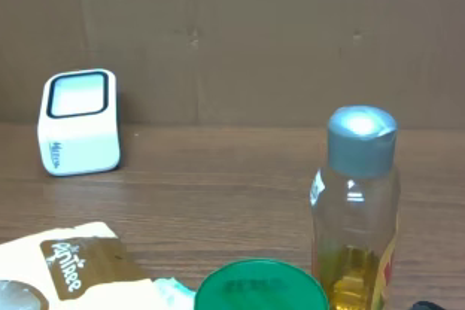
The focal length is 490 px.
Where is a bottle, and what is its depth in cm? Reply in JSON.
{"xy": [355, 191], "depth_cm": 22.8}
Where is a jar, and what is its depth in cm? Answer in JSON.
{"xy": [261, 307], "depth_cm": 22.9}
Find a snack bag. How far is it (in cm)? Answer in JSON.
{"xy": [23, 306], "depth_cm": 32.2}
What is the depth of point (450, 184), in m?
0.468
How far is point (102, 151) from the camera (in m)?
0.547
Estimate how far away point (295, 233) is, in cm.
42.2
